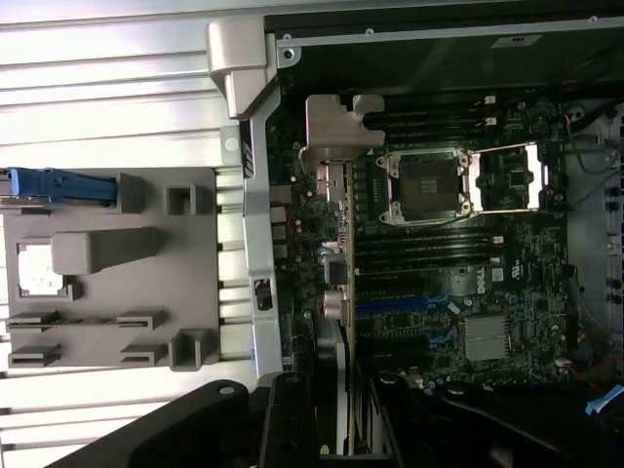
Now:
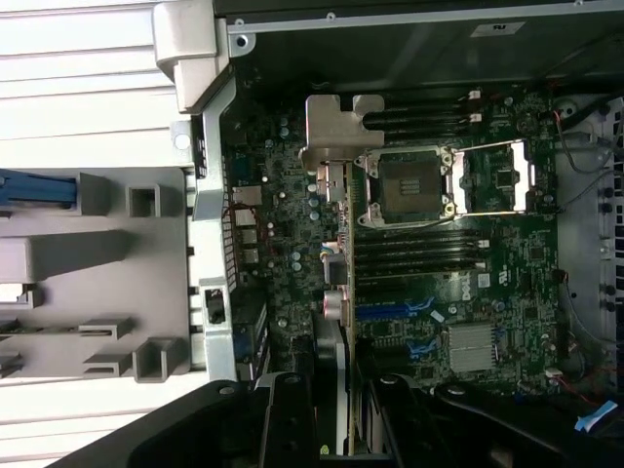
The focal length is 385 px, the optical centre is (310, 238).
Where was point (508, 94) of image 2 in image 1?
[521, 99]
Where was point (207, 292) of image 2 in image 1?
[255, 281]
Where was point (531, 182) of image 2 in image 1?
[544, 182]
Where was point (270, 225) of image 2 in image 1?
[298, 222]
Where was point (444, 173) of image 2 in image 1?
[460, 173]
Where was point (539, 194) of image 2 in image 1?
[550, 193]
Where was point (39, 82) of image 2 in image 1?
[78, 87]
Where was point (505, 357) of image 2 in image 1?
[517, 347]
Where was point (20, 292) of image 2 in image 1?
[61, 286]
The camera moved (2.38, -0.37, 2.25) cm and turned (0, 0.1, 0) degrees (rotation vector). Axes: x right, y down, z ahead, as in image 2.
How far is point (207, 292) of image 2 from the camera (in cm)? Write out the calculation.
Same point in image 1: (255, 281)
Lens distortion: small
With the camera's turn undone = (255, 281) rotated by (0, -0.1, 0) degrees = (254, 281)
Shift in x = 254 − 207 = 47 px
Pixels from centre = 254 − 310 = -56 px
Depth = (focal length × move right − pixels from centre × move ahead) ÷ shift = (385 × 2.38 − (-56) × 2.25) ÷ 47 = (916.3 − (-126)) ÷ 47 = 1042.3 ÷ 47 = 22.2 cm
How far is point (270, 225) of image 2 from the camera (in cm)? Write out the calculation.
Same point in image 1: (298, 222)
Lens distortion: small
With the camera's turn undone = (298, 222) rotated by (0, -0.1, 0) degrees = (297, 222)
Shift in x = 297 − 270 = 27 px
Pixels from centre = 297 − 310 = -13 px
Depth = (focal length × move right − pixels from centre × move ahead) ÷ shift = (385 × 2.38 − (-13) × 2.25) ÷ 27 = (916.3 − (-29.25)) ÷ 27 = 945.55 ÷ 27 = 35.0 cm
